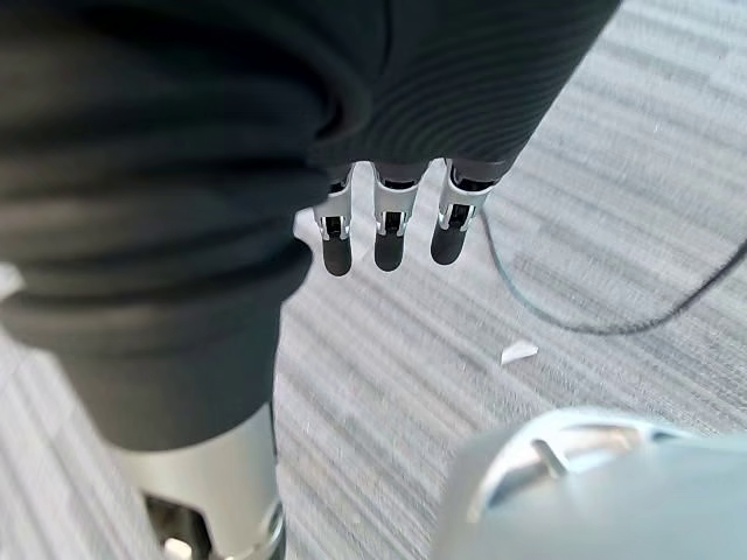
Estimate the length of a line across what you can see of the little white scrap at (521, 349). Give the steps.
Actual span ~ 4.9 cm
Opposite edges: (501, 356), (534, 345)
Span in the image = sqrt((534 - 501)**2 + (356 - 345)**2) = 35 px
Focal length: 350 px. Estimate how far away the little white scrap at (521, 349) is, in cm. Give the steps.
Distance from the camera = focal length * actual span / span in the image = 350 * 4.9 / 35 = 49.0 cm
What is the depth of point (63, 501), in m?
0.713
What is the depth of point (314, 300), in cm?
63.5
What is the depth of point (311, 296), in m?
0.638
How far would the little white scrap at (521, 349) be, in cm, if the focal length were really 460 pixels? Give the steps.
Distance from the camera = focal length * actual span / span in the image = 460 * 4.9 / 35 = 64.4 cm
